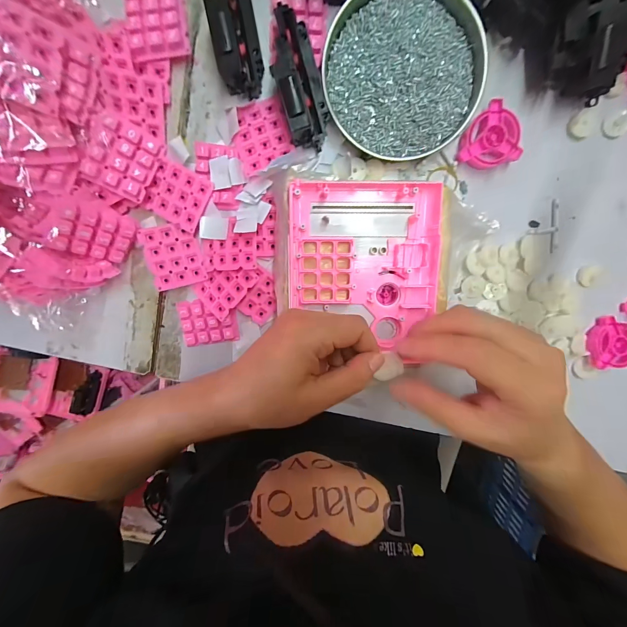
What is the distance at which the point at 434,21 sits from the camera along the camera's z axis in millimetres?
245

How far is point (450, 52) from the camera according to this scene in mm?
248

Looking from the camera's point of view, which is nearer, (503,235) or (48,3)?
(48,3)

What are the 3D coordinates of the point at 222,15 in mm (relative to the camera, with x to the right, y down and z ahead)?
(-71, -235, 225)

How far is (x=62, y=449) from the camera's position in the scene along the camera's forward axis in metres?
0.239

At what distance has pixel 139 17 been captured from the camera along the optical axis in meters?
0.233

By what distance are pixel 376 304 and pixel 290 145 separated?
0.167m

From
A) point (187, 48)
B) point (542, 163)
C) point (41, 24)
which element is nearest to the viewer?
point (41, 24)

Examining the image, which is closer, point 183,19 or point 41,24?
point 41,24

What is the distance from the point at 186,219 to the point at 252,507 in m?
0.248

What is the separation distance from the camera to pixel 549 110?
10.57 inches

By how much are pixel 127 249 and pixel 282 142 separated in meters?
0.177

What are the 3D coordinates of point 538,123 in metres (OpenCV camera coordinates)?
(0.213, -0.180, 0.271)

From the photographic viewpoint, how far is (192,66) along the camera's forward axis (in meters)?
0.259

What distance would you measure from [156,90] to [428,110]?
236 mm

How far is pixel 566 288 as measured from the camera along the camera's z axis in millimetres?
297

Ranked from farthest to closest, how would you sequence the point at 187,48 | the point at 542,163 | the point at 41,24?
the point at 542,163, the point at 187,48, the point at 41,24

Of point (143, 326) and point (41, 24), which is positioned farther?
point (143, 326)

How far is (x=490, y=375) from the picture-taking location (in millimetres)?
152

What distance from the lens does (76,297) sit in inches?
10.50

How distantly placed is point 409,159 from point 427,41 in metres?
0.093

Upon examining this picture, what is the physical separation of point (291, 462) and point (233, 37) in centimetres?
35.3

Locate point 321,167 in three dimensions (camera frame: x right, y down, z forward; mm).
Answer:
(7, -139, 272)
